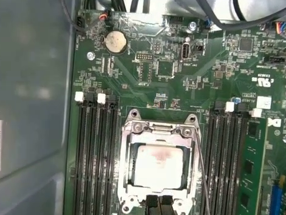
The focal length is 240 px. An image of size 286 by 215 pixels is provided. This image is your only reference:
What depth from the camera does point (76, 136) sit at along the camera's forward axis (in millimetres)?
235

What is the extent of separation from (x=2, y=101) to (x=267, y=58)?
22.0cm

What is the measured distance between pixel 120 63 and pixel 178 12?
78 millimetres

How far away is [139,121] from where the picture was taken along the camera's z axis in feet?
0.747

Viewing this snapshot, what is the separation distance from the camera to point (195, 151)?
22.8 cm

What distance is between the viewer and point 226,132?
226 mm

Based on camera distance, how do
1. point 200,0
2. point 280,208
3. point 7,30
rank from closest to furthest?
point 7,30 < point 200,0 < point 280,208

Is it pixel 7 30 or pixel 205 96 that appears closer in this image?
pixel 7 30

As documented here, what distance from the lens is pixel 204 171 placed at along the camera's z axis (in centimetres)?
22.7

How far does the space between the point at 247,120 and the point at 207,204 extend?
88mm

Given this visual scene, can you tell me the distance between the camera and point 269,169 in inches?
8.96

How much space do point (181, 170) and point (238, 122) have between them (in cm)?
7.0

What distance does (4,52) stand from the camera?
0.127 meters

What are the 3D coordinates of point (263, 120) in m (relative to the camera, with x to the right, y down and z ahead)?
(0.100, 0.011, 0.199)

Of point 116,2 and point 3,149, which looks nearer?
point 3,149

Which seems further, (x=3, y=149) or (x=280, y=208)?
(x=280, y=208)

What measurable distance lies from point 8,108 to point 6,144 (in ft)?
0.071

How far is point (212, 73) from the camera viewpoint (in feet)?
0.749

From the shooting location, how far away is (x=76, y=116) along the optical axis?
23.4 centimetres

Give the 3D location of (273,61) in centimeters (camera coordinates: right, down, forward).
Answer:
(12.1, -4.3, 22.2)

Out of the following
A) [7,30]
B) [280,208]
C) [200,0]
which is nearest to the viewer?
[7,30]

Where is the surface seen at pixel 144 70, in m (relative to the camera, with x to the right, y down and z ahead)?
(0.001, -0.035, 0.231)

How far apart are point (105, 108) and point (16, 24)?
11.0cm
